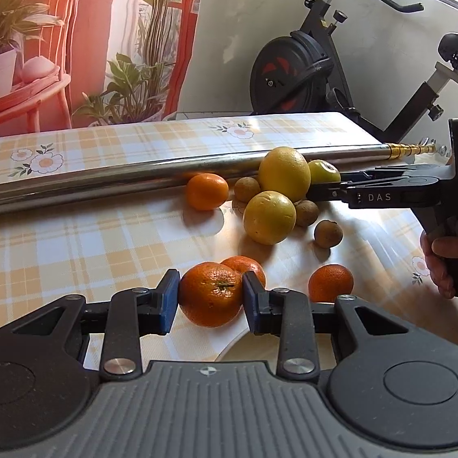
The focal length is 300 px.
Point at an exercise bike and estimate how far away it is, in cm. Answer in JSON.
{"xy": [304, 64], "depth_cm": 108.2}
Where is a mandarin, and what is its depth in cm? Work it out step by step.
Location: (211, 294)
Edges: (210, 262), (210, 327)
Span in pixels = 327 - 262 = 65 px
Physical span ≈ 3.1 cm
Distance = focal length · physical span / span in pixels = 300 · 3.1 / 65 = 14.3 cm
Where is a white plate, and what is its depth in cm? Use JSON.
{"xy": [243, 348], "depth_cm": 16.9}
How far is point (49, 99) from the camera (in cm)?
55.2
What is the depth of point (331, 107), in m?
0.825
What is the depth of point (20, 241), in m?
0.214
